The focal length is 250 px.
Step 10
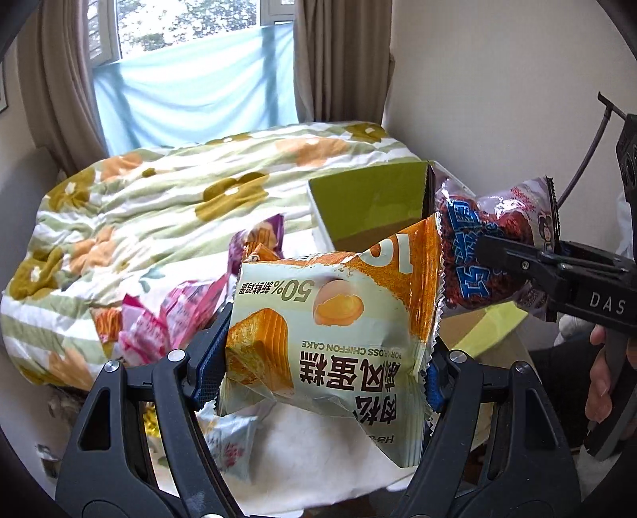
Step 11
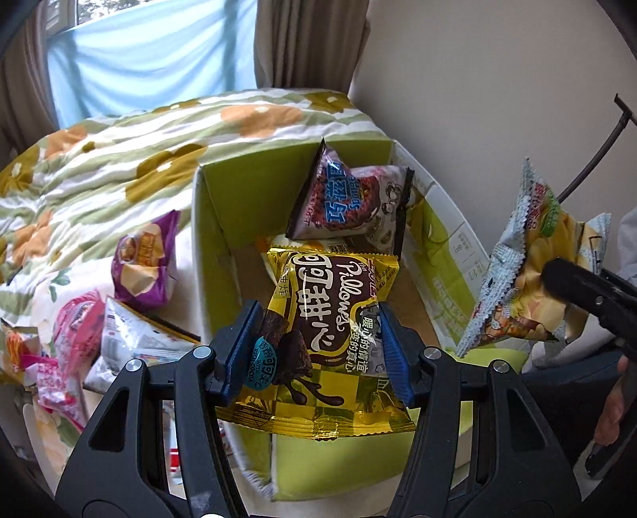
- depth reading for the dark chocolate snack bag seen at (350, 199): 0.241 m
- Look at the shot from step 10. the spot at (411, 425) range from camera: 0.062 m
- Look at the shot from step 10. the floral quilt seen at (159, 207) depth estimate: 0.777 m
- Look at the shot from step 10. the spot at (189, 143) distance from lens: 1.218 m
